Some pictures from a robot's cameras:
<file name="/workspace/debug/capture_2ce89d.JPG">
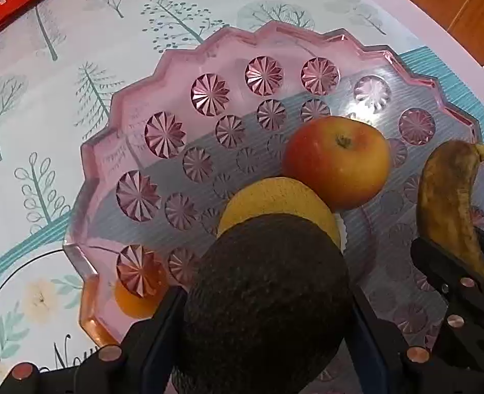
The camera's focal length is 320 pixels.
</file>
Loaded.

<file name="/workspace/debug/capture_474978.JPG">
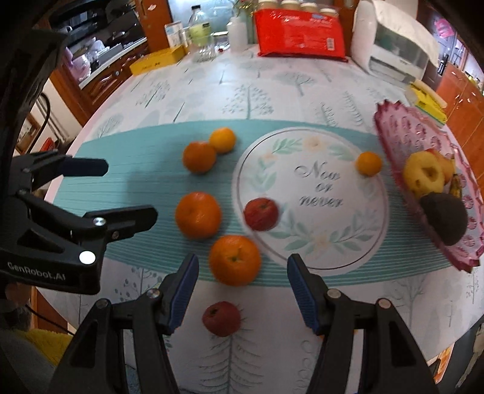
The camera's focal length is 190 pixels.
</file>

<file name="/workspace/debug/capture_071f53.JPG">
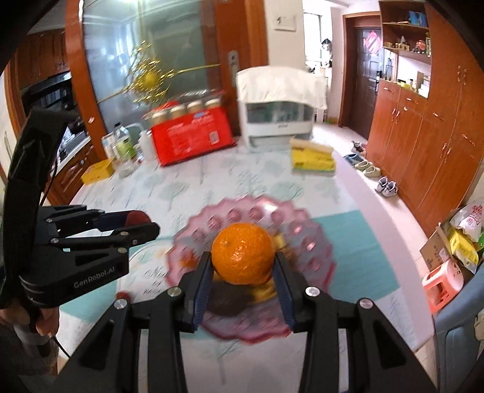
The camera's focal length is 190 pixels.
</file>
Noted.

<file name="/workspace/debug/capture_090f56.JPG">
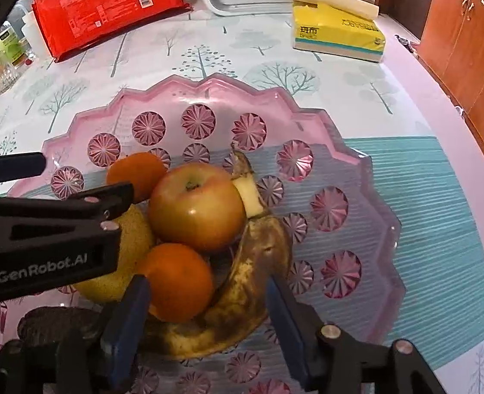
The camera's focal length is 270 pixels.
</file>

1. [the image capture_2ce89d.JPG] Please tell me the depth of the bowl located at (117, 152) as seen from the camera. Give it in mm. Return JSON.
{"result_mm": 163}
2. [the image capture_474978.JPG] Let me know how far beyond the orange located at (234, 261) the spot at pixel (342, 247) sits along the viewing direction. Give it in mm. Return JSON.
{"result_mm": 31}
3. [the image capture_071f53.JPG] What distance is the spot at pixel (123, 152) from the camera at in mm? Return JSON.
{"result_mm": 645}
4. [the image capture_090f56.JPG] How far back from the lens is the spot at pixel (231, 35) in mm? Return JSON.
{"result_mm": 368}
